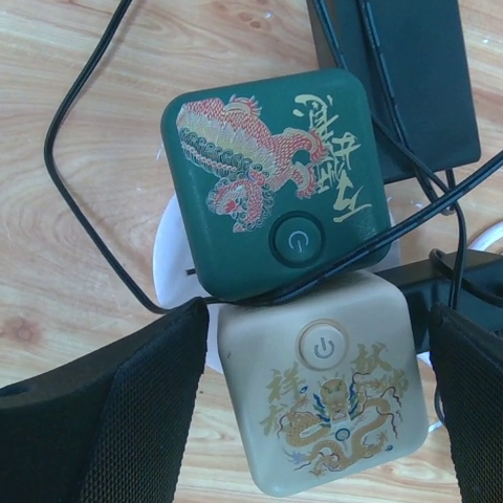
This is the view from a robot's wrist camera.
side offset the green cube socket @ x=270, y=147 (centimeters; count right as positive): -1.2
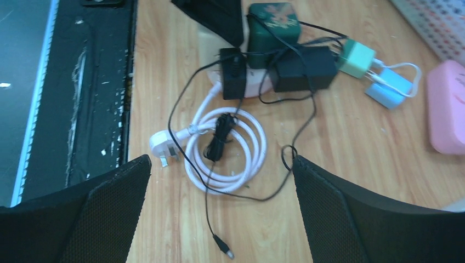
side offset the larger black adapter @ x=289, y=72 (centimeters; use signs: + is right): 7.1
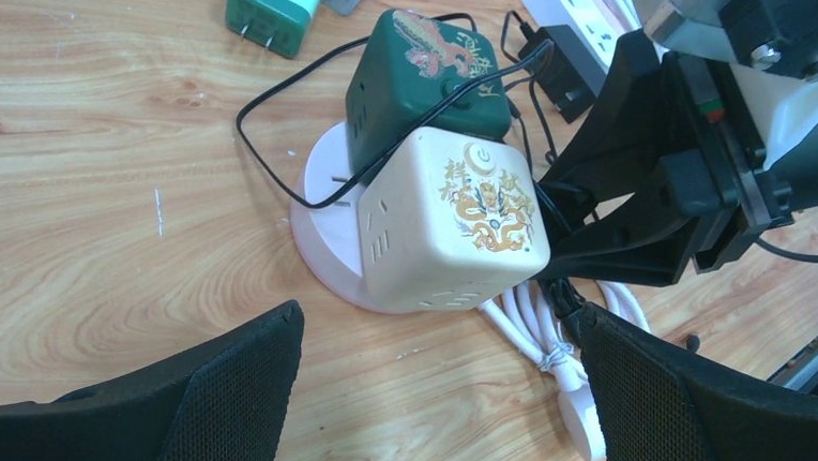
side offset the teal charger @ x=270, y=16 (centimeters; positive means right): -9.3
